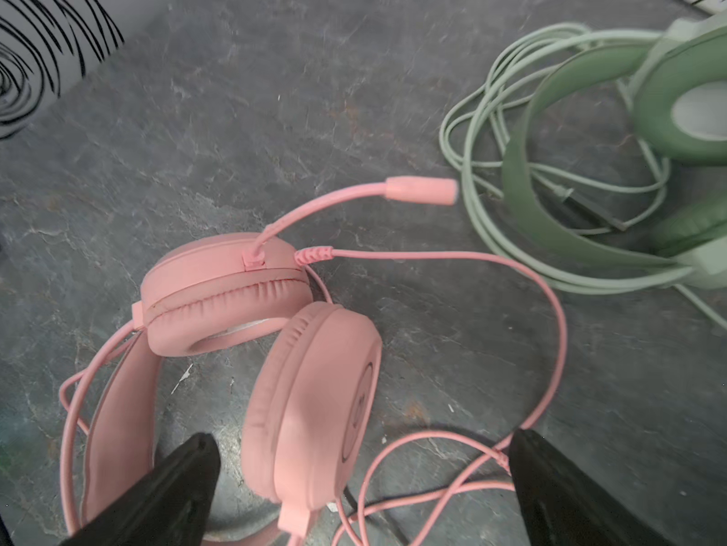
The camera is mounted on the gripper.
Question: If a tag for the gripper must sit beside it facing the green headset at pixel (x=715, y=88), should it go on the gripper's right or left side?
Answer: right

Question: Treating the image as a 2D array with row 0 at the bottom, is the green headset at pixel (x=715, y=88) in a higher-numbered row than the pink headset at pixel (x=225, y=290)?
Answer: yes

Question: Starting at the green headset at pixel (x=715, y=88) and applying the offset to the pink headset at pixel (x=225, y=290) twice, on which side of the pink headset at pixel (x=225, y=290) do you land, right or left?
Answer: left

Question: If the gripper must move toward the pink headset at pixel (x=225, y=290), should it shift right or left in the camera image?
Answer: left

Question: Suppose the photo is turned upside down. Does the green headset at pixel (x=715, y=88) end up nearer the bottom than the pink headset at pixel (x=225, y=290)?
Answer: yes

